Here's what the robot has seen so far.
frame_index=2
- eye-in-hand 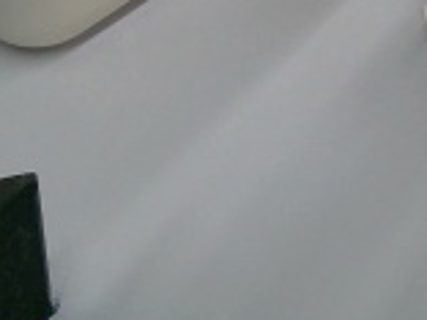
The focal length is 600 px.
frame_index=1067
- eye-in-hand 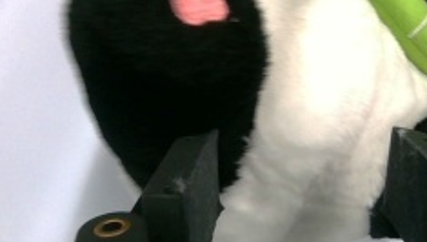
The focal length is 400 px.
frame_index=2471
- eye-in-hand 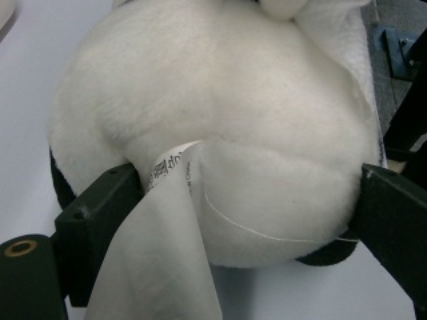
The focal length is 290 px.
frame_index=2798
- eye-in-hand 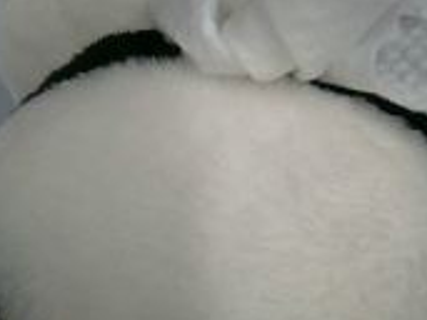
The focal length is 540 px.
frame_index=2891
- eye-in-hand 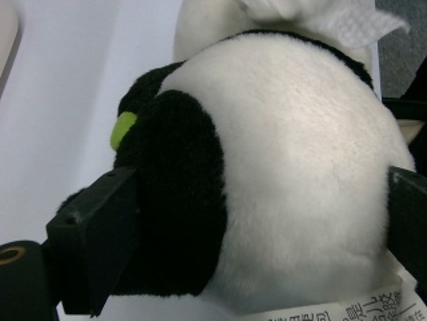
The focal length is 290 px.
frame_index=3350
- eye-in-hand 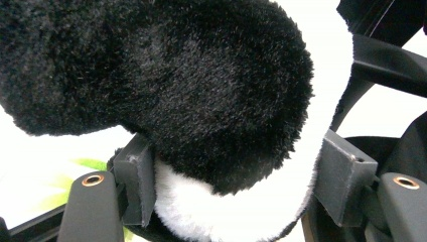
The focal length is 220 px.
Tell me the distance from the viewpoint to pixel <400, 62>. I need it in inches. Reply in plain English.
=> Pixel <400, 62> has a depth from the camera of 13.7 inches.
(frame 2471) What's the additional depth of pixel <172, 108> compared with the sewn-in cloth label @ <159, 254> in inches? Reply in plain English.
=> The camera's distance to pixel <172, 108> is greater than its distance to the sewn-in cloth label @ <159, 254> by 1.0 inches.
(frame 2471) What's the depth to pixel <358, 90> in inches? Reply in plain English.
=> The distance between the lens and pixel <358, 90> is 3.7 inches.
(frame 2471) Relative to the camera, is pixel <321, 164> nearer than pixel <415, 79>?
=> yes
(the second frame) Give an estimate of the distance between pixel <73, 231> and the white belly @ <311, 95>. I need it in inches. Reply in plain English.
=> The white belly @ <311, 95> lies at a distance from pixel <73, 231> of about 6.1 inches.
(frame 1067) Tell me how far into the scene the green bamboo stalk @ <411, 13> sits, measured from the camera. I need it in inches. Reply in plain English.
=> From the look of it, the green bamboo stalk @ <411, 13> is 4.9 inches from the camera.
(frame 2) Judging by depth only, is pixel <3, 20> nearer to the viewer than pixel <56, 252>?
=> no
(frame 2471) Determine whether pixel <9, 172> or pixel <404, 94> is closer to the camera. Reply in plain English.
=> Comparing pixel <9, 172> with pixel <404, 94>, the nearer to the camera is pixel <9, 172>.
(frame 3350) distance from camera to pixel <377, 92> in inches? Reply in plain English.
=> From where the picture was taken, pixel <377, 92> is about 49.3 inches away.
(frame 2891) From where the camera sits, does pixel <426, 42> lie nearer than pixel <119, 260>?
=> no
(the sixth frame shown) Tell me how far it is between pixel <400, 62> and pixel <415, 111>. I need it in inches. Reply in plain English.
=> Pixel <400, 62> and pixel <415, 111> sit about 45.7 inches from each other.
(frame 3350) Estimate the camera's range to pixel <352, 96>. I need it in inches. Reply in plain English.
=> Measured from the camera, pixel <352, 96> is 16.4 inches away.
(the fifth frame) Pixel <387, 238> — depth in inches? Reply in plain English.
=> The camera is separated from pixel <387, 238> by 3.4 inches.
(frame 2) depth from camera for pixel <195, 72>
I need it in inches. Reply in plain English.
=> The range from the camera to pixel <195, 72> is 11.6 inches.
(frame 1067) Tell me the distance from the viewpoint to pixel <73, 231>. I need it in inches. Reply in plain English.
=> The range from the camera to pixel <73, 231> is 8.3 inches.
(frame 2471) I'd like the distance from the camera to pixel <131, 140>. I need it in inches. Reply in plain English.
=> Pixel <131, 140> has a depth from the camera of 3.6 inches.
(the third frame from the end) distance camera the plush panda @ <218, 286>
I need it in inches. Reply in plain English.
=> The distance from the camera to the plush panda @ <218, 286> comes out to 3.0 inches.
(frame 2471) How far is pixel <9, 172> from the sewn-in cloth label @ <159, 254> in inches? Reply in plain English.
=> Measured in 3D, the distance from pixel <9, 172> to the sewn-in cloth label @ <159, 254> is 7.3 inches.
